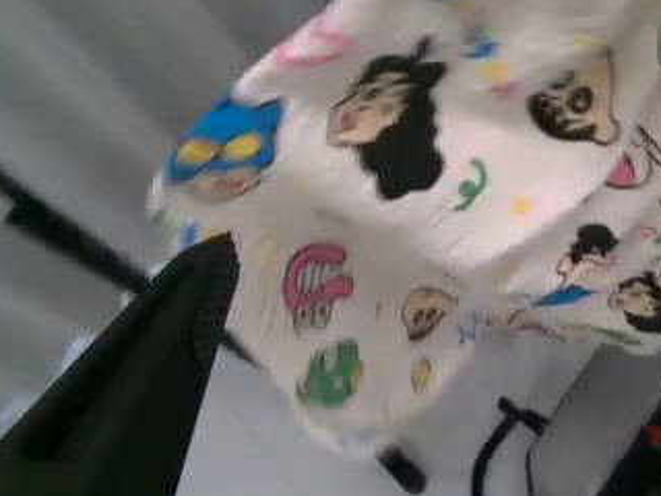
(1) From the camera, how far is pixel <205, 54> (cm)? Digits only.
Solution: 138.5
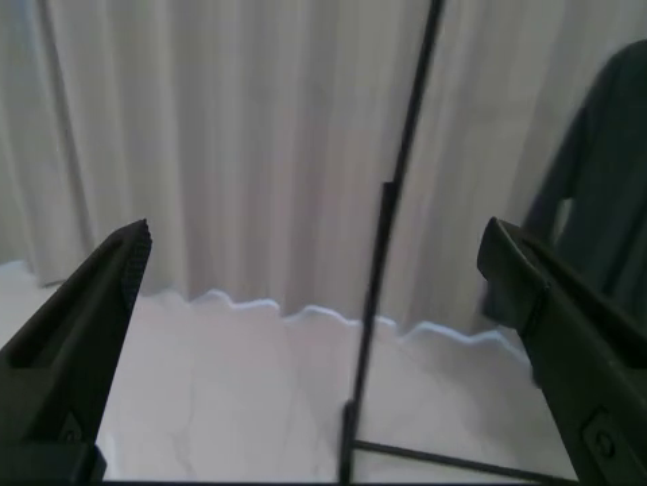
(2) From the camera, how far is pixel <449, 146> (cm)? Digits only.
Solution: 127.9
